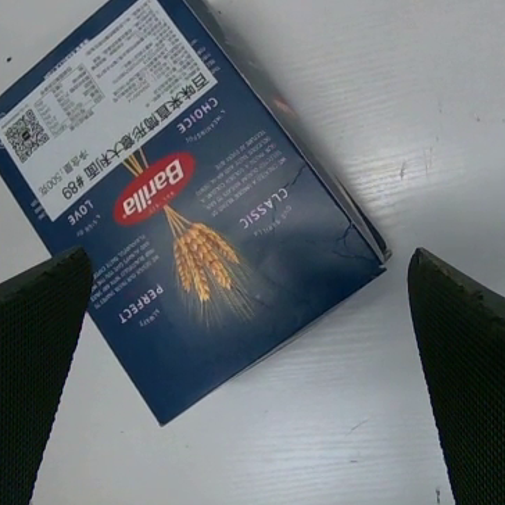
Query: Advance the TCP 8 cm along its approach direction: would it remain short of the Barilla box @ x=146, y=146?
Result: yes
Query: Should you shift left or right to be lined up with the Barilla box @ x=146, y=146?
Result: For the Barilla box @ x=146, y=146, it's left.
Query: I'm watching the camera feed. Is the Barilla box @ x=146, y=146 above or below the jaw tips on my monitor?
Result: In the image, the Barilla box @ x=146, y=146 is above the jaw tips.
